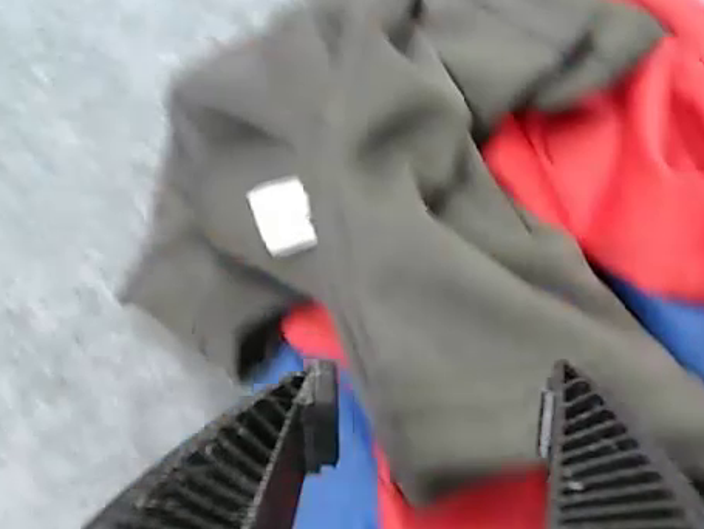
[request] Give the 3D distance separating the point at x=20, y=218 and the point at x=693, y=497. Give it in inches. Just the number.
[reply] 9.5
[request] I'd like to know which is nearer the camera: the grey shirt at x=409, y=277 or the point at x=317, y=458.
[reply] point at x=317, y=458
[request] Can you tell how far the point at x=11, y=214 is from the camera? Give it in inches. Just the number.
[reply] 10.2
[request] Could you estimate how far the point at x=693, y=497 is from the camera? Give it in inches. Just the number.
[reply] 3.4
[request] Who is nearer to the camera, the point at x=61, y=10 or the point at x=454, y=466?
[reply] point at x=454, y=466
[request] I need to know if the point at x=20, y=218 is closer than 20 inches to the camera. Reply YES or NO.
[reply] YES
